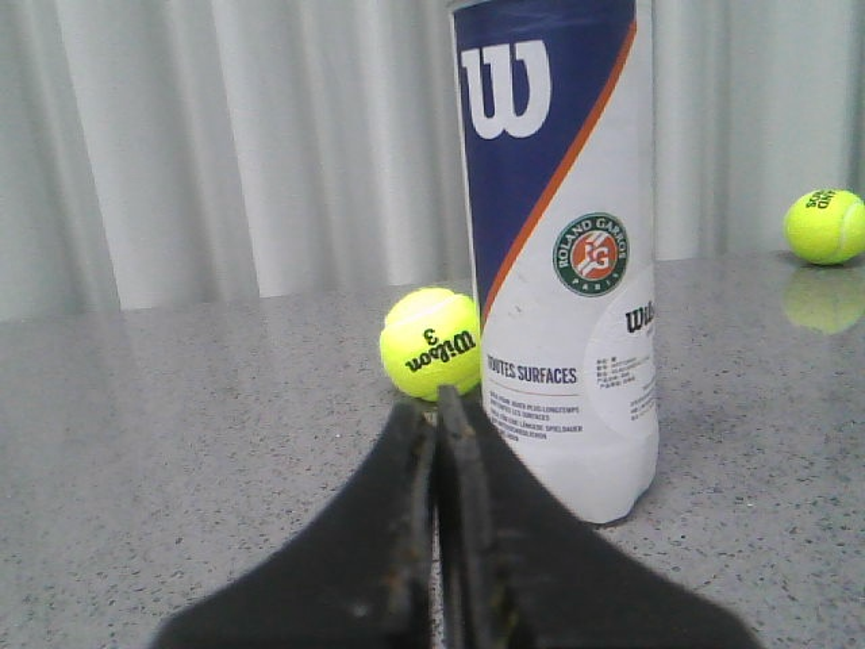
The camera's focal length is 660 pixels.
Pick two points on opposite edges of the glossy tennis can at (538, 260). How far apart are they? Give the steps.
Actual size ≈ 6.8 cm
Opposite edges: (472, 262), (652, 259)
Size in the image = sqrt((652 - 472)^2 + (262 - 259)^2) = 180 px
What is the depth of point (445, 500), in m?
0.105
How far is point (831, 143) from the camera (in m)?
0.632
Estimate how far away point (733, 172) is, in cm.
67.4
